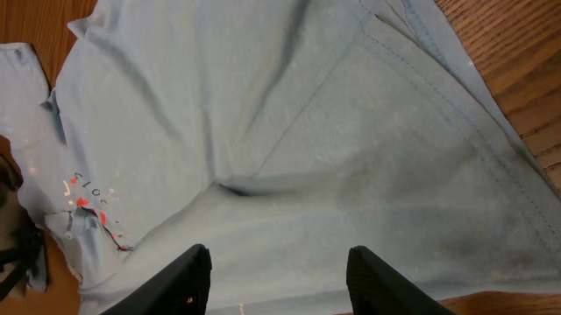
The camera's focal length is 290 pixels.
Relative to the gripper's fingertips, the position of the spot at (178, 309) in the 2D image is lower.
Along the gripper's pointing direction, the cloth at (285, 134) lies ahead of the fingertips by 12 centimetres.
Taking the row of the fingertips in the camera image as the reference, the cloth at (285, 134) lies above it.
